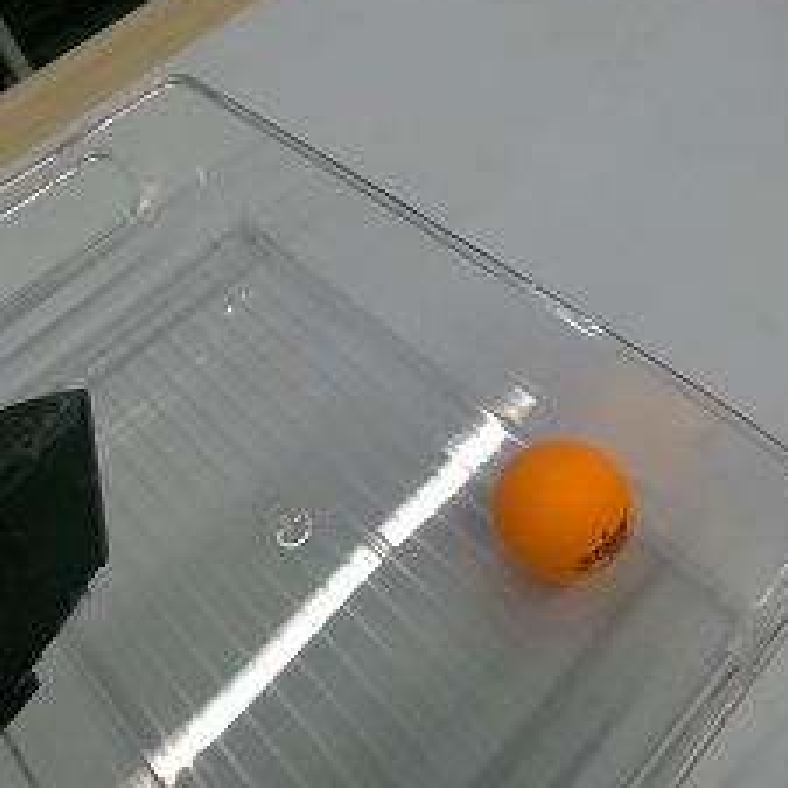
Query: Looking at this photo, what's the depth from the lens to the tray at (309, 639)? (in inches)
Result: 9.3 in
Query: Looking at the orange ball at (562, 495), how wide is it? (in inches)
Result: 1.5 in
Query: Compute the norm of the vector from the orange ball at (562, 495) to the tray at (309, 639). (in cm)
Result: 9.3 cm
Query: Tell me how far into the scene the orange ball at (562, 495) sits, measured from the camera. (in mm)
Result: 207 mm
